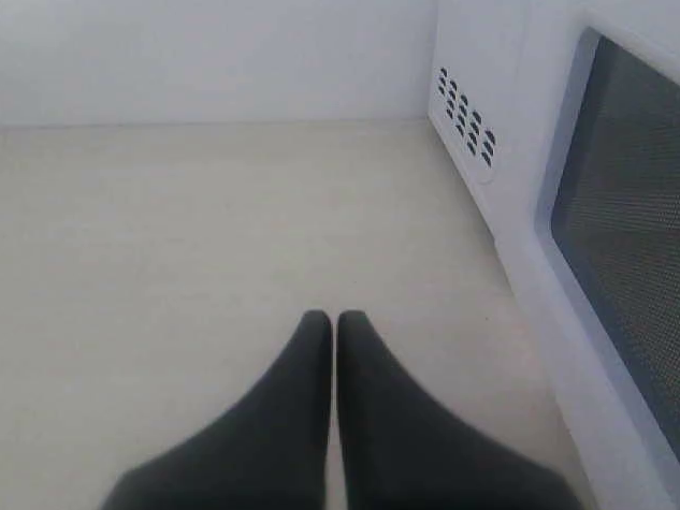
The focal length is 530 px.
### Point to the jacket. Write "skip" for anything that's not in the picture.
skip

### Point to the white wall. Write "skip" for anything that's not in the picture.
x=212, y=53

